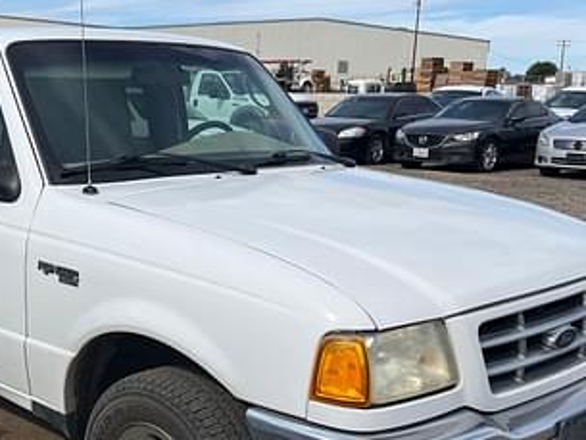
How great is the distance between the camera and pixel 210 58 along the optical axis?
14.7ft

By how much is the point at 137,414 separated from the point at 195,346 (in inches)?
14.4

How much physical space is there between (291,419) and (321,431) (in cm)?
10

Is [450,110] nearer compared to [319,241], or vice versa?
[319,241]

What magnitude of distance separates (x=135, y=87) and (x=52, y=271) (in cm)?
102

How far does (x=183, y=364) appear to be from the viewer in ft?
9.89

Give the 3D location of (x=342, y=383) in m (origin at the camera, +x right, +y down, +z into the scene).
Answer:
(0.14, 0.45, 2.53)

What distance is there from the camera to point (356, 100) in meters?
20.5

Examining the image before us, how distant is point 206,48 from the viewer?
457cm

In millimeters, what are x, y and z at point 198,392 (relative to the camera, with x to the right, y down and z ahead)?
(-293, 539, 2811)

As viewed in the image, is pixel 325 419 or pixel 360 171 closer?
pixel 325 419

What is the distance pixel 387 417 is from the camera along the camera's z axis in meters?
2.54

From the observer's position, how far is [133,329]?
2951 millimetres

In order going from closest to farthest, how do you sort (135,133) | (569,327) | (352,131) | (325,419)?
(325,419) < (569,327) < (135,133) < (352,131)

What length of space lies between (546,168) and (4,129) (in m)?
15.0

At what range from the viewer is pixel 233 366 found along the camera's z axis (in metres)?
2.70

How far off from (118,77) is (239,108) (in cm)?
71

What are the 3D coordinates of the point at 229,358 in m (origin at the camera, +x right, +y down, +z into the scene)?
(-0.19, 0.41, 2.70)

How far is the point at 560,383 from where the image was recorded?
302 centimetres

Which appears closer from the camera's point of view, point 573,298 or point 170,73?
point 573,298

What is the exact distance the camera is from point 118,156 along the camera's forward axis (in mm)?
3591

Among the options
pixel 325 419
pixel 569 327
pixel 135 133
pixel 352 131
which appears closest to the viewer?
pixel 325 419

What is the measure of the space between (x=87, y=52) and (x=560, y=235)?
203 centimetres
